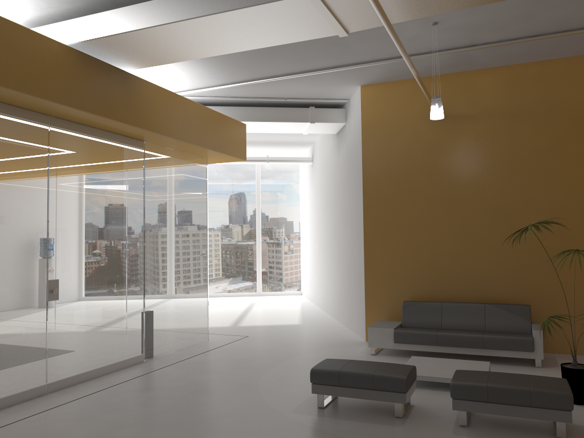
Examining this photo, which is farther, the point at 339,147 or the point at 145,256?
the point at 339,147

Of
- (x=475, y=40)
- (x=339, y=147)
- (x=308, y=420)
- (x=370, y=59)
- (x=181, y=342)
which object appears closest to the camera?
(x=308, y=420)

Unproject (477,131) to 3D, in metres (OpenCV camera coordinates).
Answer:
(3.01, -1.42, 8.19)

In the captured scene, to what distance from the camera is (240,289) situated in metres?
16.6

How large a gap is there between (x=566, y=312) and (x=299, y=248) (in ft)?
33.0

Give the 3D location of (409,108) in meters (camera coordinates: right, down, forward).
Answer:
(2.00, -1.88, 8.64)

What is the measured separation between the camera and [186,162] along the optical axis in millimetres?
8615

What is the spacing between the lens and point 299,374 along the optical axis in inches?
261

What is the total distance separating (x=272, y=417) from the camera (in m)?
4.99

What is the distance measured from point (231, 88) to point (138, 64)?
272cm

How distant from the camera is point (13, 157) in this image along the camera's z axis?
5.61 meters

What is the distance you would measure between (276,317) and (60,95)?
24.7 ft

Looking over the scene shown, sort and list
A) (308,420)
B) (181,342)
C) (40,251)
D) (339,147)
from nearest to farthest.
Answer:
1. (308,420)
2. (40,251)
3. (181,342)
4. (339,147)

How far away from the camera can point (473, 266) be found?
26.7 ft

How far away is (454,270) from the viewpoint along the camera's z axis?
8.24 meters

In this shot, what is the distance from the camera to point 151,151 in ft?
25.5

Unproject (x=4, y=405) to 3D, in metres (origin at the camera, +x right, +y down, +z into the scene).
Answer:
(-3.07, 1.99, 5.41)

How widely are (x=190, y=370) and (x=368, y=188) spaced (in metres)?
4.25

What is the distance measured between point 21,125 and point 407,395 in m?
5.08

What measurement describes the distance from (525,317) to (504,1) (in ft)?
14.3

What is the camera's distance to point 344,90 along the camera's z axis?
925 centimetres

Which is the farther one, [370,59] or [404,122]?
[404,122]

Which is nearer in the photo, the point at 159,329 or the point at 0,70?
the point at 0,70
